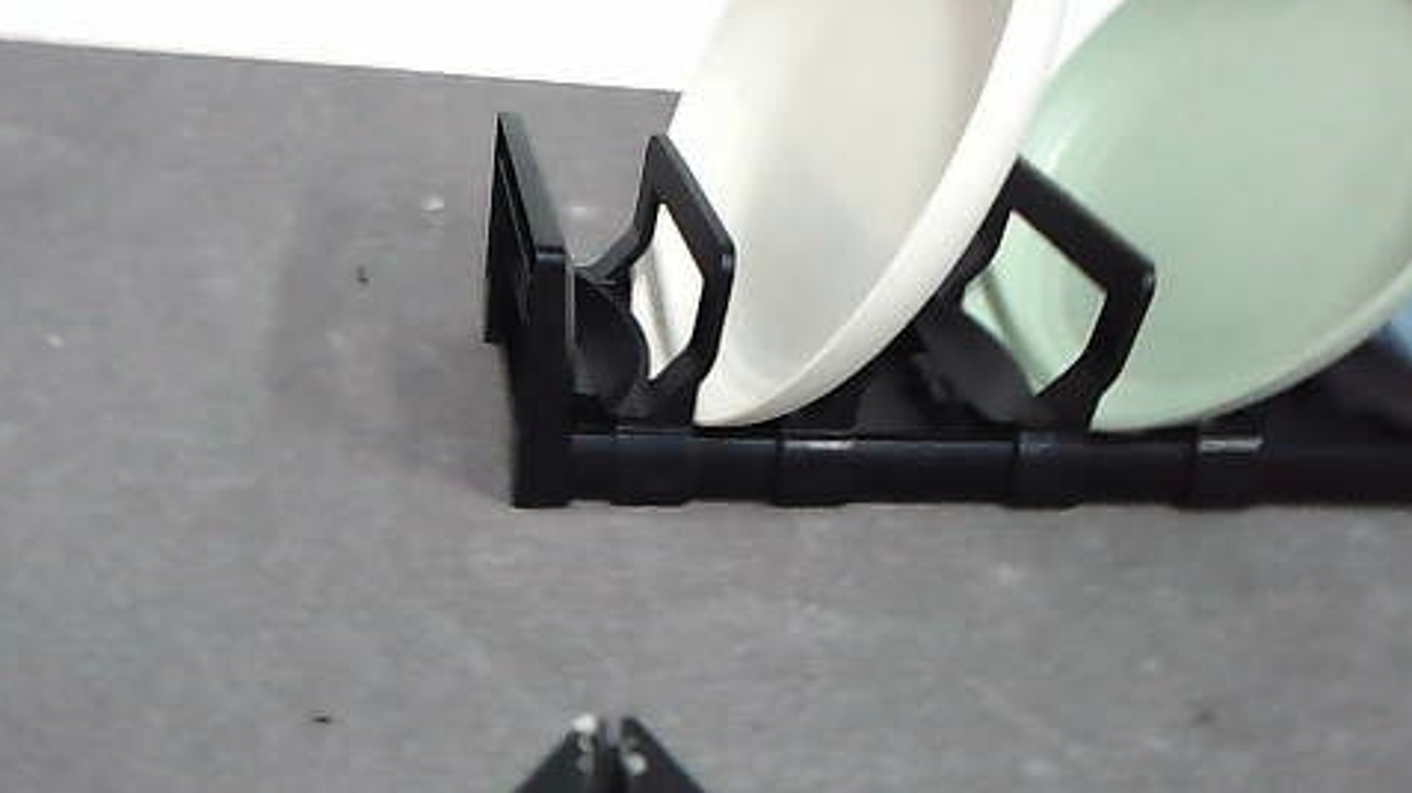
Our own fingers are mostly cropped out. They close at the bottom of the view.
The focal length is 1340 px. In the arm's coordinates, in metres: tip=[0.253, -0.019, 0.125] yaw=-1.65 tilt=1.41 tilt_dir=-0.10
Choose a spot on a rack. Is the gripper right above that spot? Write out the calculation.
Rack: at (945, 418)
Spot straight below the gripper: below the image
Gap right in the image ≈ 0.123 m
Gap up in the image ≈ 0.288 m
Image right, in the arm's axes = (cos(yaw), sin(yaw)) = (cos(-1.65), sin(-1.65)) = (-0.079, -0.997)
Image up, in the arm's axes = (-sin(yaw), cos(yaw)) = (0.997, -0.079)
Move = gap right · image right + gap up · image up = 0.123 · (-0.079, -0.997) + 0.288 · (0.997, -0.079) = (0.277, -0.145) m
Target = tip + move = (0.253, -0.019) + (0.277, -0.145) = (0.530, -0.164) m
Length of the move = √(0.277² + (-0.145)²) = 0.313 m
Lined up (within 0.02 m)? 0.313 ≥ 0.02, so no
